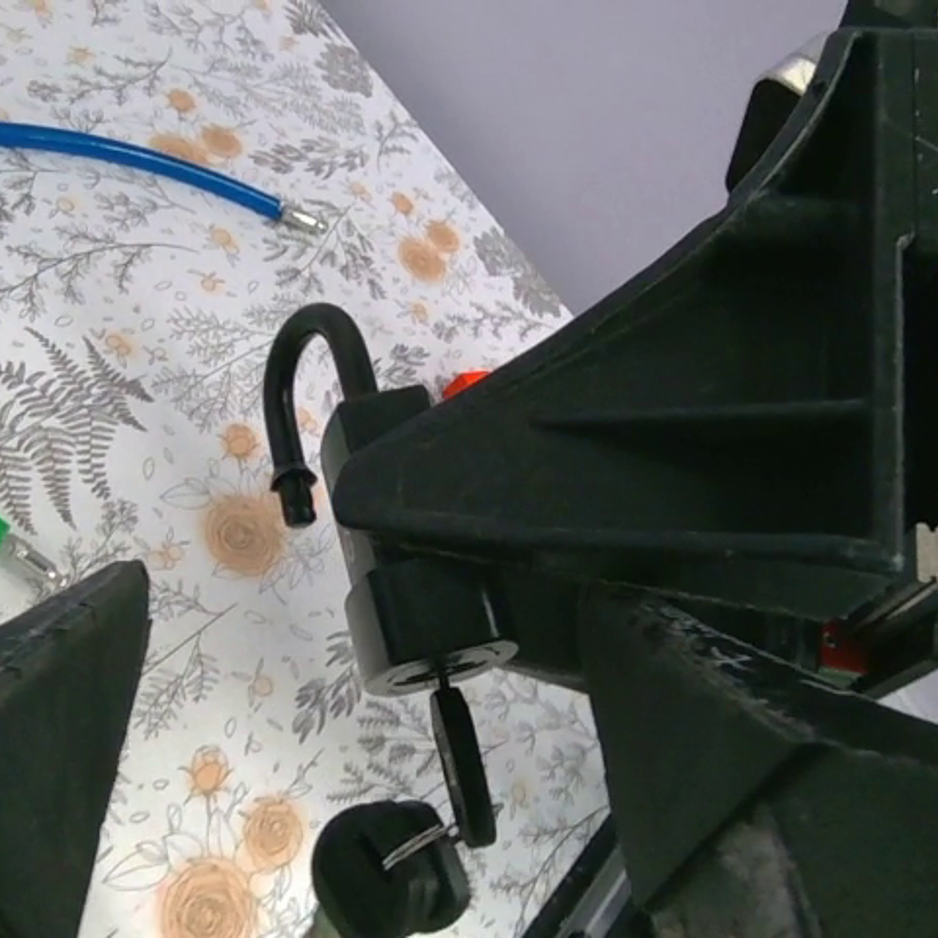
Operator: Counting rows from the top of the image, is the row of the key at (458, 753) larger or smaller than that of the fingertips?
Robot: Larger
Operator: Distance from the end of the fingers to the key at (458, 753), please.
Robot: About 36 millimetres
